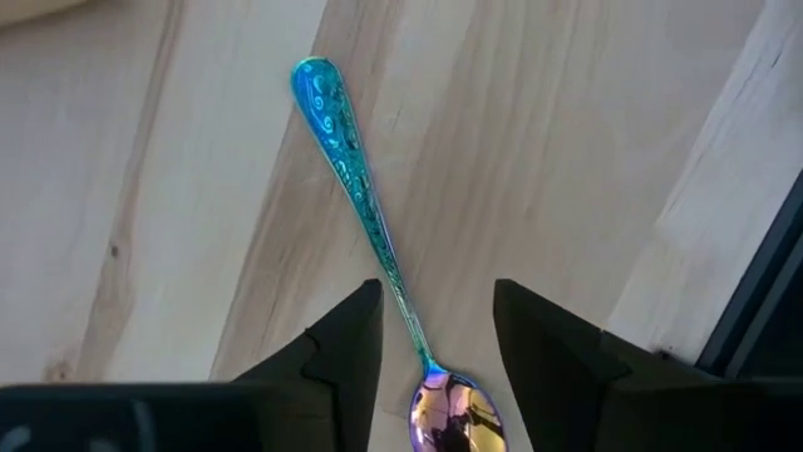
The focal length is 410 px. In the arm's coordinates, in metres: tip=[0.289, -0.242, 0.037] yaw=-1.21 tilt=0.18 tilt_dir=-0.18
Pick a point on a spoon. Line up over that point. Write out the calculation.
Spoon: pixel (363, 210)
Spot straight below the gripper: (421, 259)
Error right in the image ≈ -0.021 m
Error up in the image ≈ 0.019 m
Image right, in the arm's axes = (cos(yaw), sin(yaw)) = (cos(-1.21), sin(-1.21)) = (0.353, -0.936)
Image up, in the arm's axes = (-sin(yaw), cos(yaw)) = (0.936, 0.353)
Move = error right × image right + error up × image up = -0.021 × (0.353, -0.936) + 0.019 × (0.936, 0.353) = (0.010, 0.026) m
Goal = tip + move = (0.289, -0.242) + (0.010, 0.026) = (0.299, -0.216) m
Distance to move = √(0.010² + 0.026²) = 0.028 m
Lined up already (within 0.02 m)? 0.028 ≥ 0.02, so no
